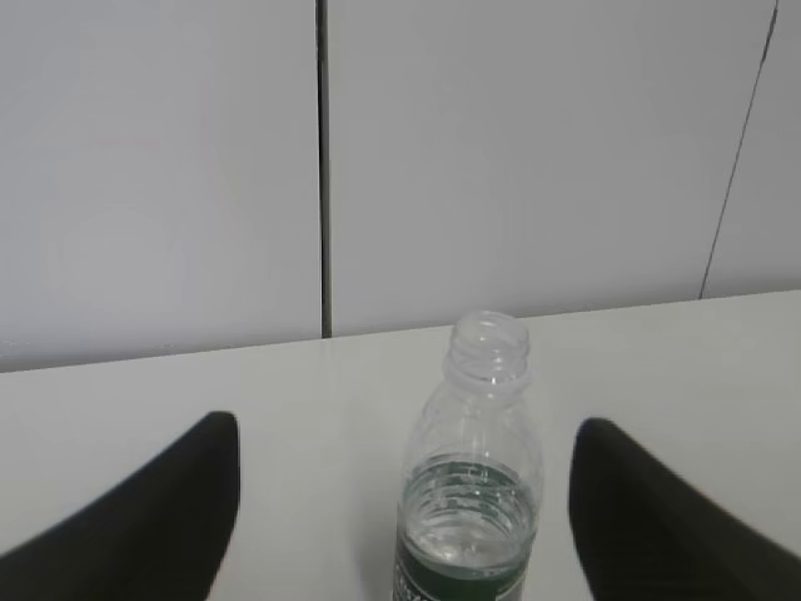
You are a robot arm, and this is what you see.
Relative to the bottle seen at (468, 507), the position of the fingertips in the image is higher.
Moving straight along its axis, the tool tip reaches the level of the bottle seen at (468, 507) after 85 millimetres.
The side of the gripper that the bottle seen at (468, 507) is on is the right.
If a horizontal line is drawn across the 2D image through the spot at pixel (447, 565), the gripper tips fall above it.
